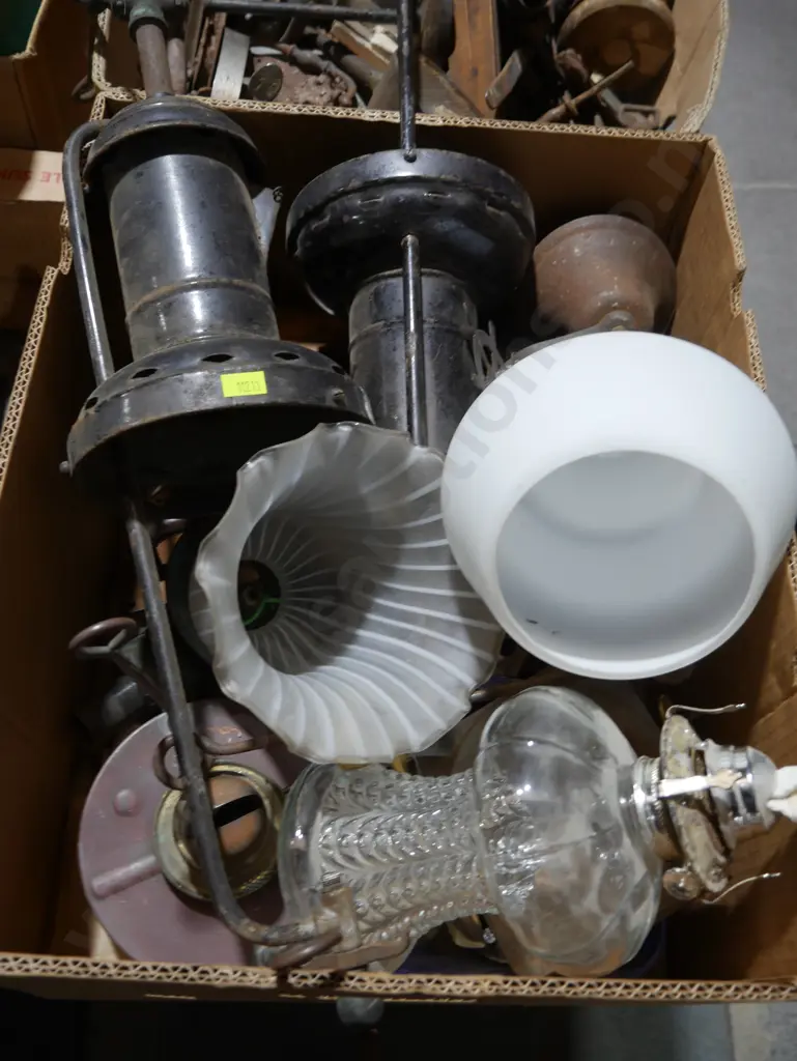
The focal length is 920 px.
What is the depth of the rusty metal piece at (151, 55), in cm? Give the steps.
Endpoints: (146, 21), (160, 96)
Real size ≈ 5.1 cm
Size in pixels = sqrt((160 - 146)^2 + (96 - 21)^2) = 76 px
Depth = focal length * real size / size in pixels = 920 * 5.1 / 76 = 61.7 cm
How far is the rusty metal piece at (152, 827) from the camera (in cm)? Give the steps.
Endpoints: (199, 702), (197, 964)
Real size ≈ 14.4 cm
Size in pixels = sqrt((199 - 197)^2 + (964 - 702)^2) = 262 px
Depth = focal length * real size / size in pixels = 920 * 14.4 / 262 = 50.6 cm
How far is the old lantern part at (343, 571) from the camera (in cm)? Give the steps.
Endpoints: (347, 423), (347, 765)
Real size ≈ 18.2 cm
Size in pixels = 765 - 423 = 342 px
Depth = focal length * real size / size in pixels = 920 * 18.2 / 342 = 49.0 cm
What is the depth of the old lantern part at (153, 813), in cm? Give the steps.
Endpoints: (201, 701), (201, 965)
Real size ≈ 14.5 cm
Size in pixels = 965 - 701 = 264 px
Depth = focal length * real size / size in pixels = 920 * 14.5 / 264 = 50.5 cm
